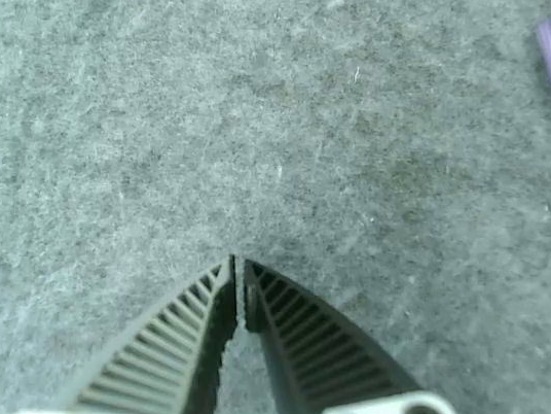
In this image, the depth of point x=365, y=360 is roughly 8.9 centimeters.
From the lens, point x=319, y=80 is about 16.8 centimeters away.
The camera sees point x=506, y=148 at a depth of 16.6 centimeters.
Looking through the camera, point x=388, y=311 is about 16.1 centimeters away.
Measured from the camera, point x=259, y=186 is 16.6 centimeters away.
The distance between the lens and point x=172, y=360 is 9.0 centimeters.
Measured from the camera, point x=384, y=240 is 16.3 centimeters away.
